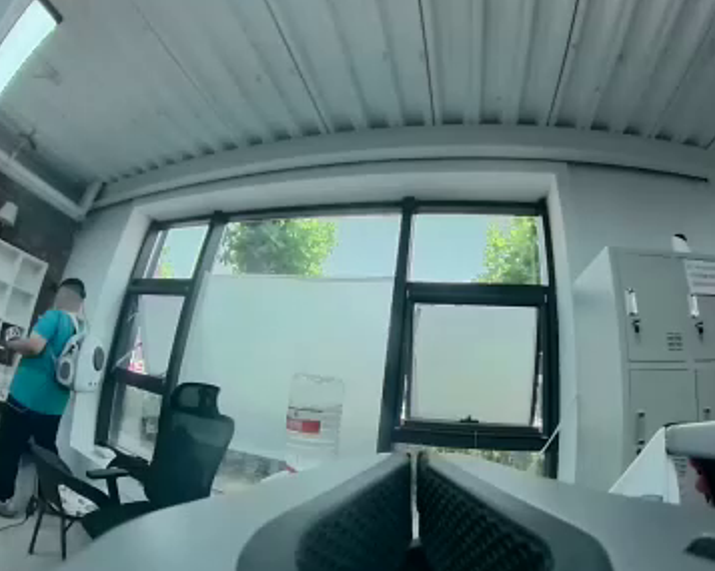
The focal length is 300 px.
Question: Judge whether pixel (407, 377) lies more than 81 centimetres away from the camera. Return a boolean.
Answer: true

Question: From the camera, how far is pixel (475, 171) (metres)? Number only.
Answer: 1.802

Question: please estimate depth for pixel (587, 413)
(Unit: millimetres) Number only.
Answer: 1014

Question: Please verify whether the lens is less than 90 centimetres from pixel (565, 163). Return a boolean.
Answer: false

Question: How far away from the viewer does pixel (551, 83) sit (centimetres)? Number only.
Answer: 140.1

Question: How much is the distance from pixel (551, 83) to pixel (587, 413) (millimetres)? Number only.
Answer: 1858

